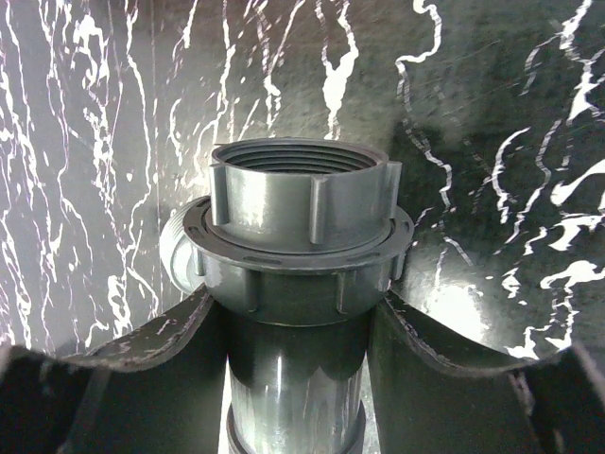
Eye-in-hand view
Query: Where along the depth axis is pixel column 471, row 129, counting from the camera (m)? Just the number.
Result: 0.159
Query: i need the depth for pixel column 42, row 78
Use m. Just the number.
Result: 0.284
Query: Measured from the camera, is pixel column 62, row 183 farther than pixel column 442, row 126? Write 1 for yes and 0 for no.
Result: 1
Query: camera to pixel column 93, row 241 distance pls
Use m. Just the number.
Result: 0.303
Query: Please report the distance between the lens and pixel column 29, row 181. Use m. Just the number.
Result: 0.326
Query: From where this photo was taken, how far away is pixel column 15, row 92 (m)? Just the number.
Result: 0.304
